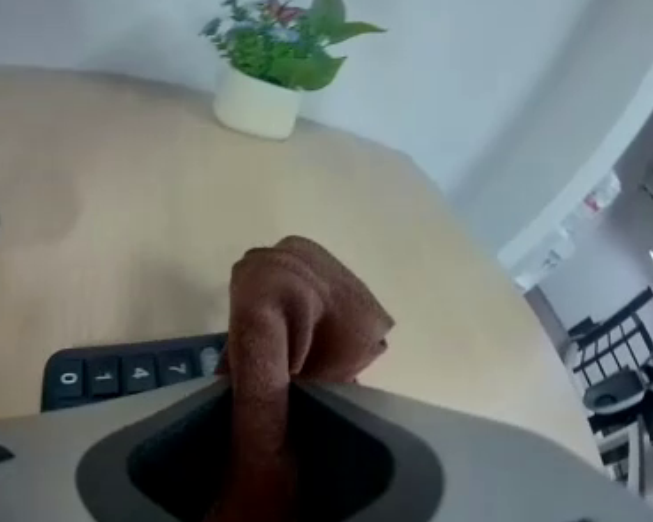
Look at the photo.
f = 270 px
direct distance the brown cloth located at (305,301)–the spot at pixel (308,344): 0.7 inches
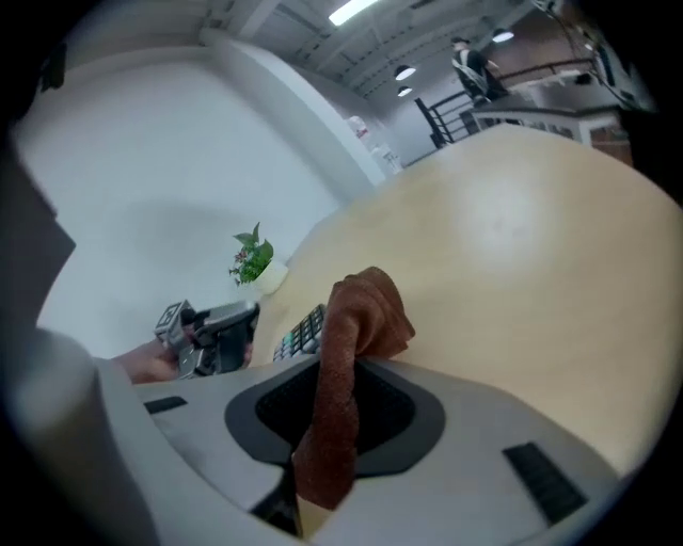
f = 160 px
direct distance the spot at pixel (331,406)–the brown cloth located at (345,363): 1.1 inches
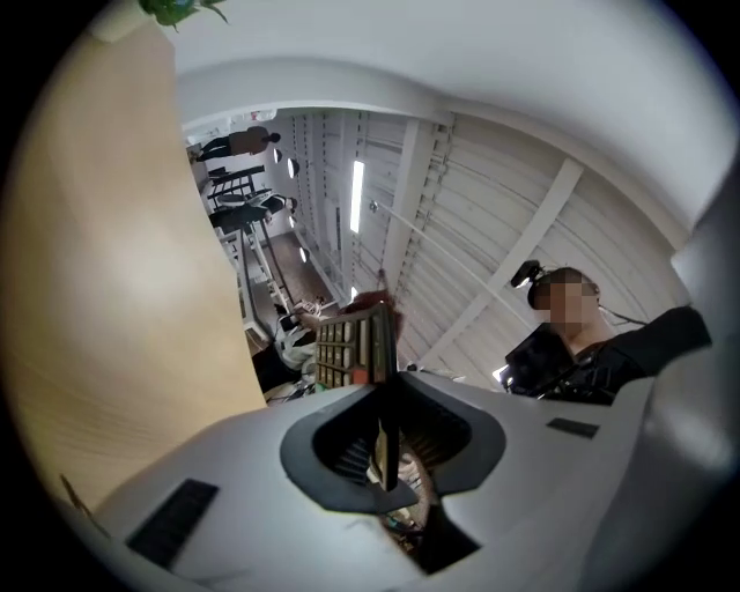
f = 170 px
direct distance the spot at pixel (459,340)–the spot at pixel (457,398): 123.4 inches
